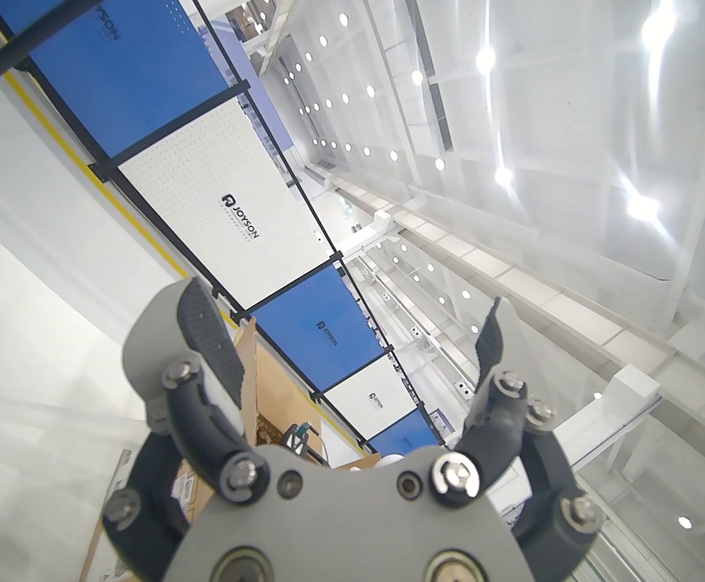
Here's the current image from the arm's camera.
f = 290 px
<question>i need the depth for the spot at 215,53
Roughly is fine.</question>
<answer>Approximately 7 feet</answer>
<question>Quick one: the spot at 309,231 or the box near 273,387, which is farther out from the camera?</question>
<answer>The spot at 309,231</answer>
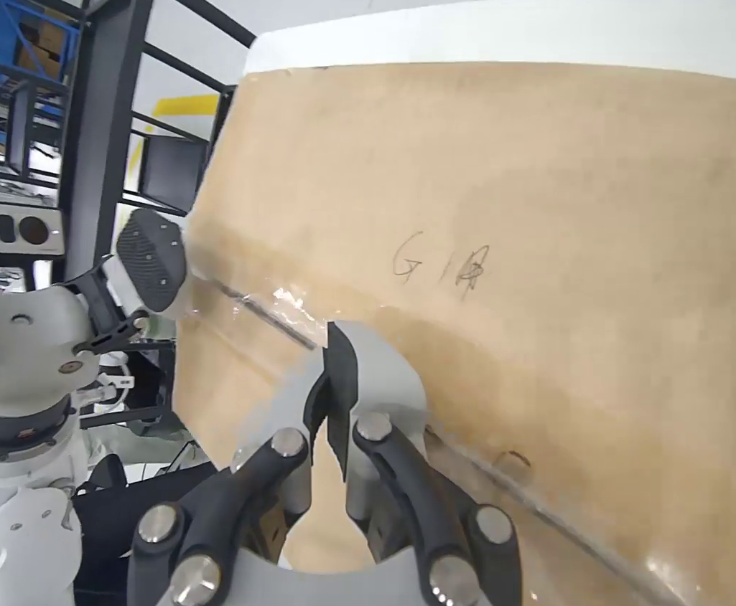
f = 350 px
<question>i need the depth for the spot at 500,24
Roughly is fine.</question>
<answer>Approximately 1 foot</answer>
<question>Quick one: the spot at 332,305 or the spot at 215,361, which is farther out from the camera?</question>
<answer>The spot at 215,361</answer>
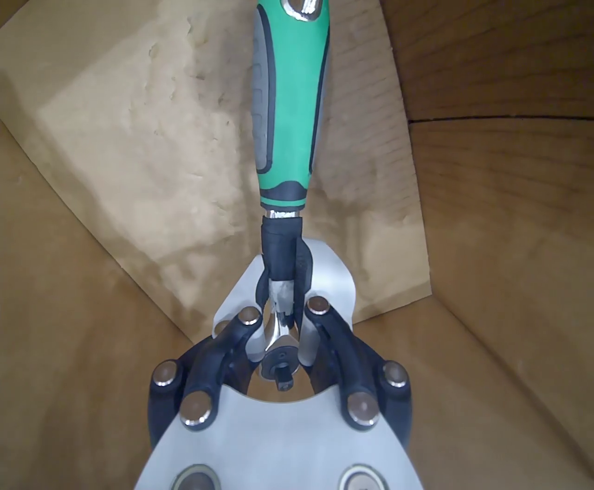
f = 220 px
<question>Quick one: the pale sheet near 139,139 or the spot at 357,352, which is farther out from the camera?</question>
<answer>The pale sheet near 139,139</answer>
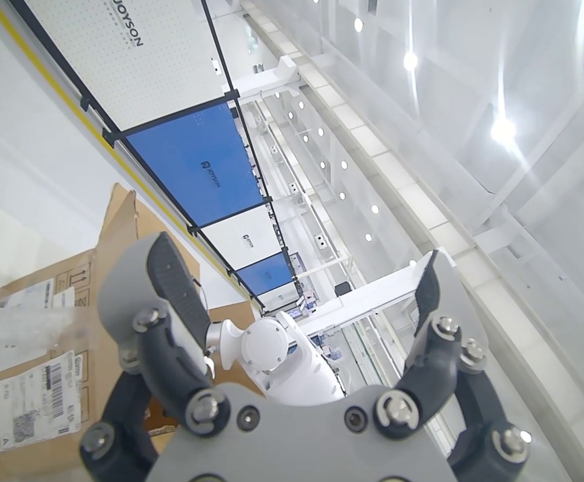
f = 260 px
<question>Quick one: the spot at 464,37 or the spot at 92,199, which is farther out from the camera?</question>
<answer>The spot at 464,37</answer>
